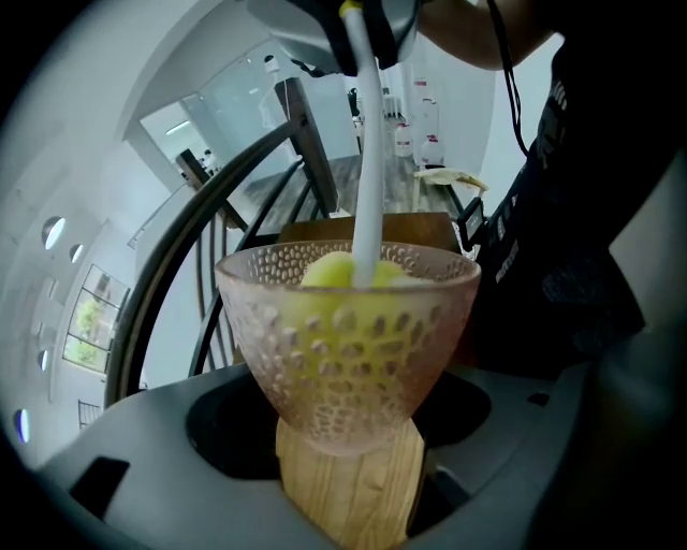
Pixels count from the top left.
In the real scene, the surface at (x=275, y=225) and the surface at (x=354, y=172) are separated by 1.52 m, point to point.
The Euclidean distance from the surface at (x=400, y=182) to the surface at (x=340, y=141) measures 1.66 m.
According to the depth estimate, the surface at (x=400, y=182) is 1.97 m from the camera.
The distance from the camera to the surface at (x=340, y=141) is 2.57 m.
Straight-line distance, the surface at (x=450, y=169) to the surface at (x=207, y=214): 1.11 m.
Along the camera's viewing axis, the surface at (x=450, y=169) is 0.69 m out.
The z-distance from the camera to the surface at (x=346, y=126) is 2.31 m.
